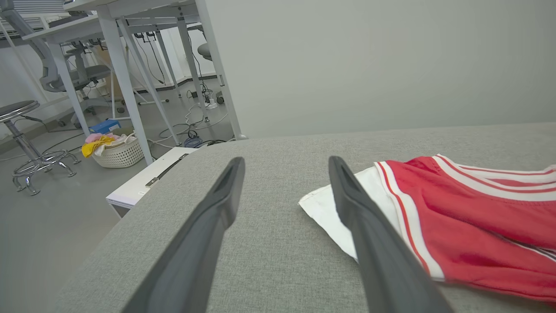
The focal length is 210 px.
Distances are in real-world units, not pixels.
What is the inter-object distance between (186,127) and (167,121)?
12.57 inches

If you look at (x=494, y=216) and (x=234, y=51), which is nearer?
(x=494, y=216)

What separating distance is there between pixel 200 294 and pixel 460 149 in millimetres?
389

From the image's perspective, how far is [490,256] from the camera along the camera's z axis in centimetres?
16.2

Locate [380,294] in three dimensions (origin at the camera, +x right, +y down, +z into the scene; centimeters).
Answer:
(2.7, 3.8, 5.5)

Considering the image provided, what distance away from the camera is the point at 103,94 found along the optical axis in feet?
8.315

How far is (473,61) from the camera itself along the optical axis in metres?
0.496

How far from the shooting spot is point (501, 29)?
1.470ft

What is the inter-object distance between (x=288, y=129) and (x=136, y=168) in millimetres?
989

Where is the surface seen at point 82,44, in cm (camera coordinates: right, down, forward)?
(-171.3, -92.5, 177.3)

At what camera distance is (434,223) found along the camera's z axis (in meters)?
0.196

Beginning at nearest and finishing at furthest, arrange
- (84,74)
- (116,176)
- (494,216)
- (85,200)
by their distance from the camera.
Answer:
(494,216) < (85,200) < (116,176) < (84,74)

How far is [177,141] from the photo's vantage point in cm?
134.2

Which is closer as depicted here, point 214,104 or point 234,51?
point 234,51

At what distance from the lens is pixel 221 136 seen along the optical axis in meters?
1.403

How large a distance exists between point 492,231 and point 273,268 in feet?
0.676

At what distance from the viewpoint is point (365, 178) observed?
0.269 metres

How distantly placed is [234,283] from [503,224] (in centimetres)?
25.4

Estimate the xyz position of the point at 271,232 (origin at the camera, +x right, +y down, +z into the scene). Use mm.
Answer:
(-7, 95, 241)

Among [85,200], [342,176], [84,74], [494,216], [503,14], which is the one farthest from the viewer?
[84,74]

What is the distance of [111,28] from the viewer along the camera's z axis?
0.792 m

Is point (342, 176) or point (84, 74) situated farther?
point (84, 74)

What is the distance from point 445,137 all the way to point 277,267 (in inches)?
13.56
